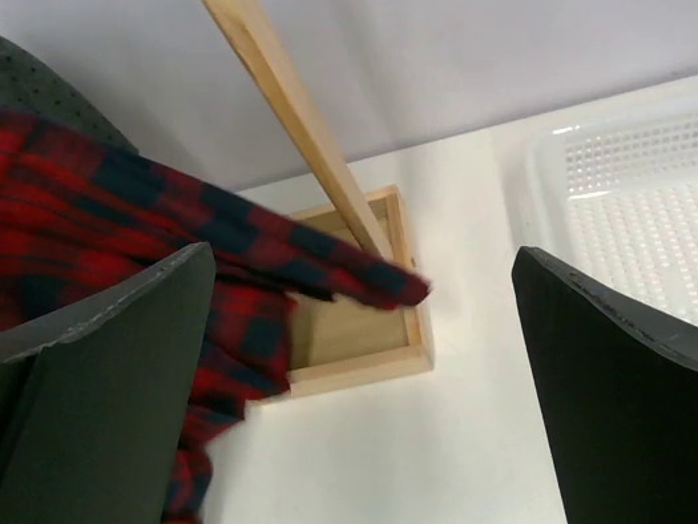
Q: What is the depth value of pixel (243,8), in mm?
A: 313 millimeters
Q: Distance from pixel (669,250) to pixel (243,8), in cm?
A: 49.6 centimeters
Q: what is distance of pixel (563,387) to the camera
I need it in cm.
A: 12.1 centimeters
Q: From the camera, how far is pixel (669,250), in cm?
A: 55.1 centimeters
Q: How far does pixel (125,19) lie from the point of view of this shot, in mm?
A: 573 millimeters
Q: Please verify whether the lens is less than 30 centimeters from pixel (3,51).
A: No
